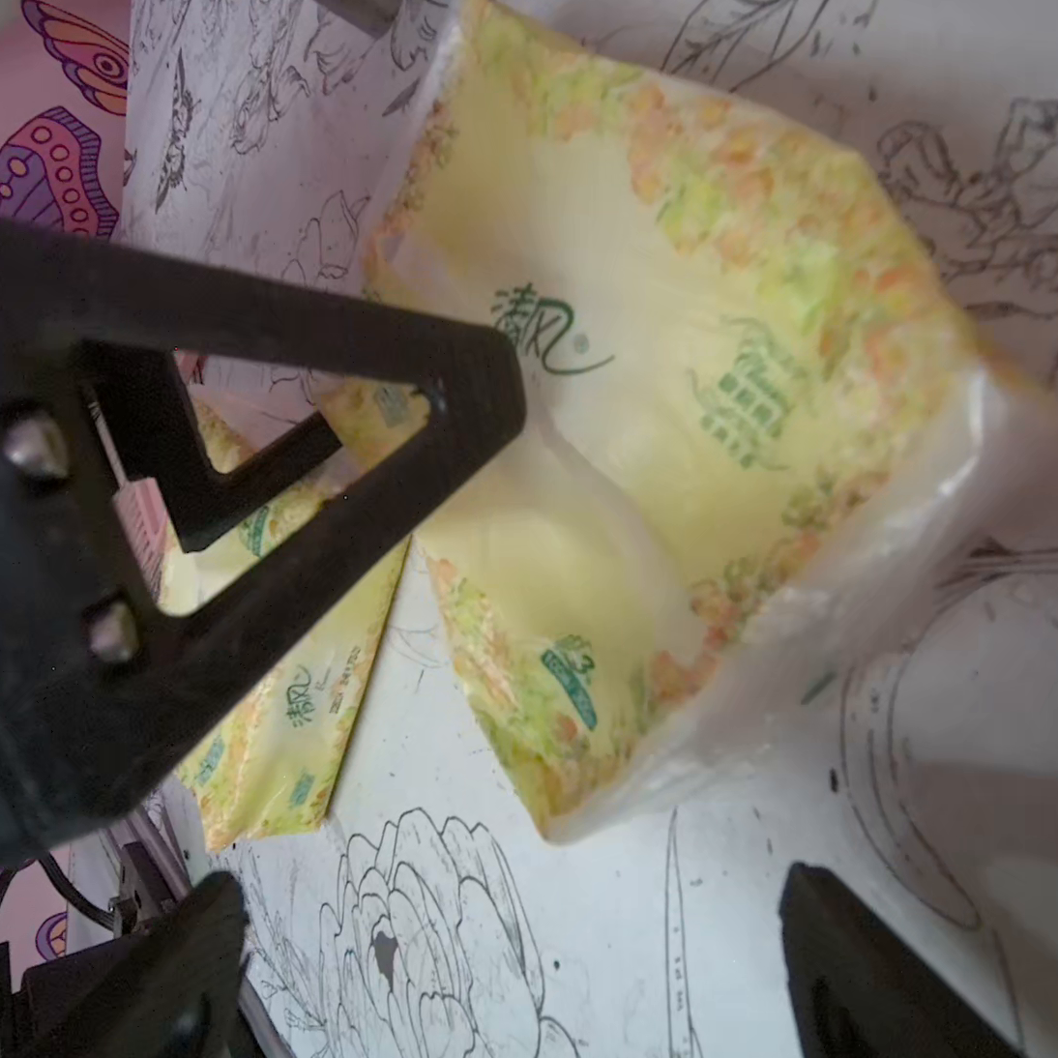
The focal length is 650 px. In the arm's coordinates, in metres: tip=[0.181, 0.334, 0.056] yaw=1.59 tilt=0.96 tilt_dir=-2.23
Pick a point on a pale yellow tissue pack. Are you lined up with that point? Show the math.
Pale yellow tissue pack: at (784, 430)
Spot straight below the gripper: (704, 829)
Error right in the picture ≈ 0.032 m
Error up in the picture ≈ 0.064 m
Picture right, in the arm's axes = (cos(yaw), sin(yaw)) = (cos(1.59), sin(1.59)) = (-0.019, 1.000)
Picture up, in the arm's axes = (-sin(yaw), cos(yaw)) = (-1.000, -0.019)
Move = error right * picture right + error up * picture up = 0.032 * (-0.019, 1.000) + 0.064 * (-1.000, -0.019) = (-0.065, 0.031) m
Goal = tip + move = (0.181, 0.334) + (-0.065, 0.031) = (0.116, 0.365) m
Distance to move = sqrt((-0.065)^2 + 0.031^2) = 0.072 m
Lined up (within 0.02 m)? 0.072 >= 0.02, so no
